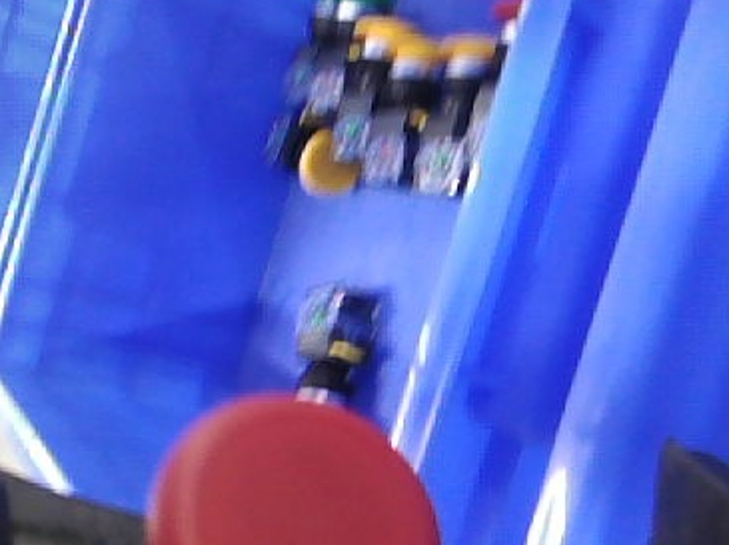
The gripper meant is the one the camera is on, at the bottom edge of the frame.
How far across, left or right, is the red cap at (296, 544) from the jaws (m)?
0.004 left
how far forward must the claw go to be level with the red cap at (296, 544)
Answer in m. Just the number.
0.006
